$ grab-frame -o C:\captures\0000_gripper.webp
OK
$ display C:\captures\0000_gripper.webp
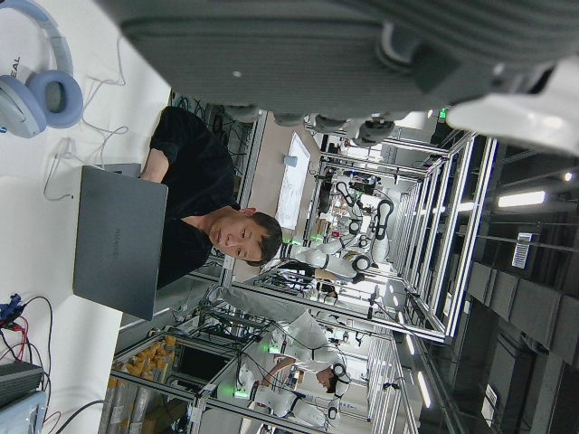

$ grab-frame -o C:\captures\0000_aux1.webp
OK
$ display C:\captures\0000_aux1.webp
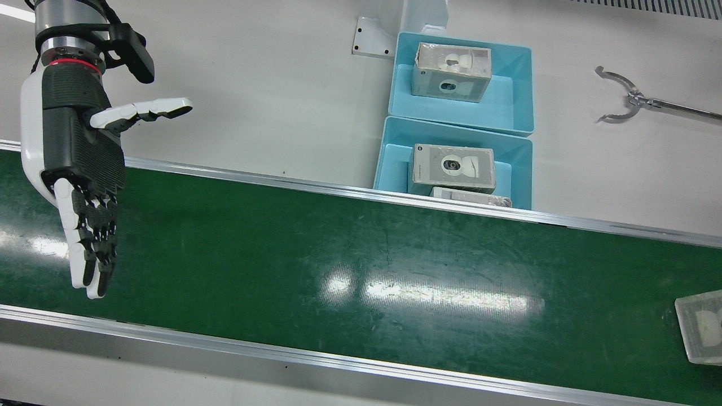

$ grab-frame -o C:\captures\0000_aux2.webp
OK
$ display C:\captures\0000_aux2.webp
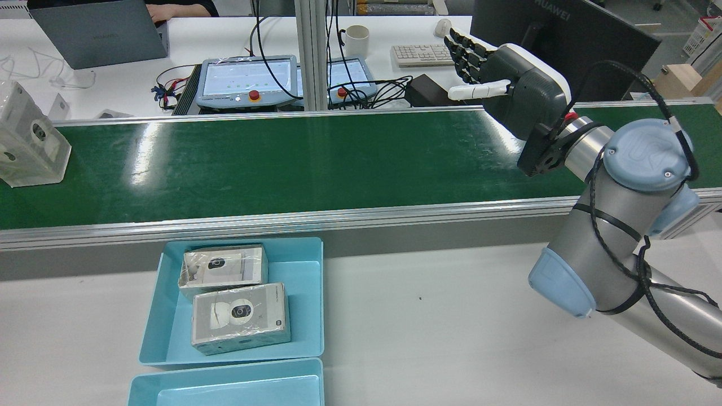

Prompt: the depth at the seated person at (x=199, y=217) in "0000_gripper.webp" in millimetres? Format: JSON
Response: {"estimate_mm": 1344}

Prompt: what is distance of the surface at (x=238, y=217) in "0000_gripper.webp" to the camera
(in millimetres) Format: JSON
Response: {"estimate_mm": 1284}

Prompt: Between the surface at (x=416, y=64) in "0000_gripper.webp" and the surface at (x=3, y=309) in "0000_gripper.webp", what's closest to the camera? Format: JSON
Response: {"estimate": "surface at (x=416, y=64) in \"0000_gripper.webp\""}

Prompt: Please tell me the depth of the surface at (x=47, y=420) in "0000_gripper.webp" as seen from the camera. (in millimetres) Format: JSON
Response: {"estimate_mm": 969}

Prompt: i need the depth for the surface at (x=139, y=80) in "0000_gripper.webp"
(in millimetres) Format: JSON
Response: {"estimate_mm": 1016}

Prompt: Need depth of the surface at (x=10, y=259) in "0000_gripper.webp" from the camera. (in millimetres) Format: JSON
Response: {"estimate_mm": 823}

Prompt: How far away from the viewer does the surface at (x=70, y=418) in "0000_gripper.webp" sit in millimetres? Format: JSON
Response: {"estimate_mm": 1024}

